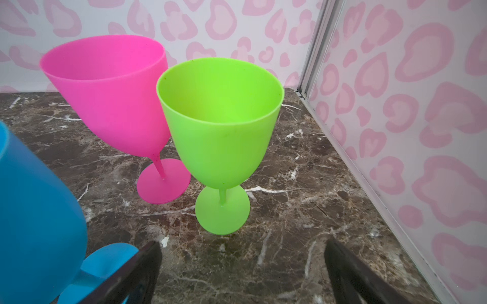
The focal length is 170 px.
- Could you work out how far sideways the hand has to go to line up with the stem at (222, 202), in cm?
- 2.4 cm to the left
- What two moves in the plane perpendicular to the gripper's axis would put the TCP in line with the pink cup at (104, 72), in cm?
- 12.9 cm to the left / 7.9 cm up
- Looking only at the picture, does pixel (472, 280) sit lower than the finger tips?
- yes
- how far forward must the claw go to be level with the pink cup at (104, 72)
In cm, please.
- approx. 11.6 cm
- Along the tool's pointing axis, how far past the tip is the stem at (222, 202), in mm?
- approx. 113 mm
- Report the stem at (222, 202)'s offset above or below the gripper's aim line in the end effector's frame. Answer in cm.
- 6.9 cm down
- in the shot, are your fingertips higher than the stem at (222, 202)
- no
